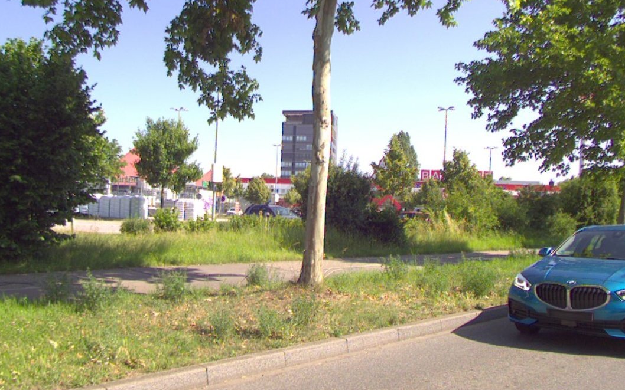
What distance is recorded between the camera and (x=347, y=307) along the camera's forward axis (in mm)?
8336

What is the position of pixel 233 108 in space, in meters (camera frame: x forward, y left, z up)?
(12.52, 1.71, 1.77)

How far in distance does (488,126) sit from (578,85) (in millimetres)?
4369

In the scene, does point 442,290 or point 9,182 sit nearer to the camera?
point 442,290

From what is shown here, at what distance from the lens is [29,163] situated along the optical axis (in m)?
12.1

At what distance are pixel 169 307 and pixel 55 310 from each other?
147 cm

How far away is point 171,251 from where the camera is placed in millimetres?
15103

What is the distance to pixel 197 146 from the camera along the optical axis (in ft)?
141

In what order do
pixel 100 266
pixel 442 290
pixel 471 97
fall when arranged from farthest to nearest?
pixel 471 97 → pixel 100 266 → pixel 442 290

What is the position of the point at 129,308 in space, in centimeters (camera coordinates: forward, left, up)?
(762, 247, -148)

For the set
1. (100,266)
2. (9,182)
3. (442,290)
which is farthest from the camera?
(100,266)

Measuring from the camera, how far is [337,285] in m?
9.58

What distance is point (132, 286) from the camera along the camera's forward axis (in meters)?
10.4

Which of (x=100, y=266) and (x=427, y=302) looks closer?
(x=427, y=302)

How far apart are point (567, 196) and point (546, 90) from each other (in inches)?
889

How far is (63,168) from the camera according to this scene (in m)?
13.8

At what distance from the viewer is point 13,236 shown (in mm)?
12498

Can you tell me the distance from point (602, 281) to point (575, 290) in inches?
11.7

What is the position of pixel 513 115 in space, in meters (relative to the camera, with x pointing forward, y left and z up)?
(21.50, -6.87, 2.61)

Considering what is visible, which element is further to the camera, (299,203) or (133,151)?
(133,151)

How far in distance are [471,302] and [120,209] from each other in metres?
37.3

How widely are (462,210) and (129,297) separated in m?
22.9

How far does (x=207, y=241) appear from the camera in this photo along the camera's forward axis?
1684 centimetres
